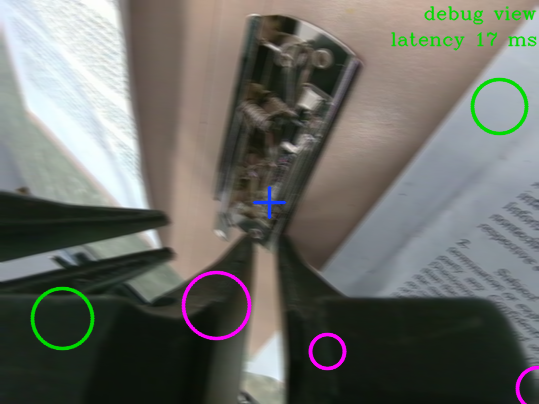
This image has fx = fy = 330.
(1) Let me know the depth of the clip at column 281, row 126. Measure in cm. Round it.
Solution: 11
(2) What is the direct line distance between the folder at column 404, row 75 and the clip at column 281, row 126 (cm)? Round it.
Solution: 4
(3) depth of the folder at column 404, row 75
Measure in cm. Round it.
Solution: 8
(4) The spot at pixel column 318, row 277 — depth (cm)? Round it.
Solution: 9
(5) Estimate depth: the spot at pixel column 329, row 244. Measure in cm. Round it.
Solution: 13
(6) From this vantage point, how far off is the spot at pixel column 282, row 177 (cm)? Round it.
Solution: 12
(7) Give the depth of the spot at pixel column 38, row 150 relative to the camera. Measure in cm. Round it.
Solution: 37
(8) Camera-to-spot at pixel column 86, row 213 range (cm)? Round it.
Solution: 12
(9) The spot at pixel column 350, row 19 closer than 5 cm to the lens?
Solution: no
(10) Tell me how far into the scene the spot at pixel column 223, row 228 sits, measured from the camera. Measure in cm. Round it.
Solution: 16
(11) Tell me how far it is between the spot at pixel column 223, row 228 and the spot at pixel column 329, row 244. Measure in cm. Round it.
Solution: 6
